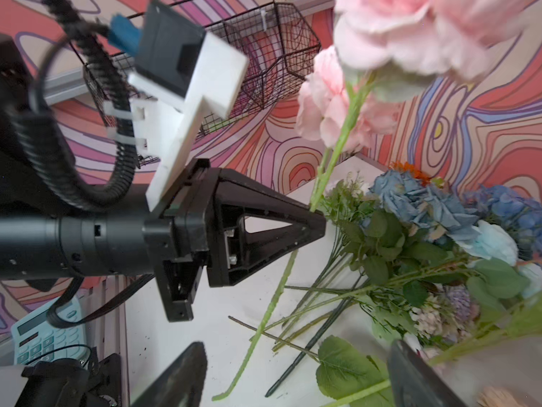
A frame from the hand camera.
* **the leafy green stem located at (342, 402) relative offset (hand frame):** right: 6 cm, then down: 24 cm, then forward: 11 cm
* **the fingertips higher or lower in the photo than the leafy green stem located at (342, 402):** higher
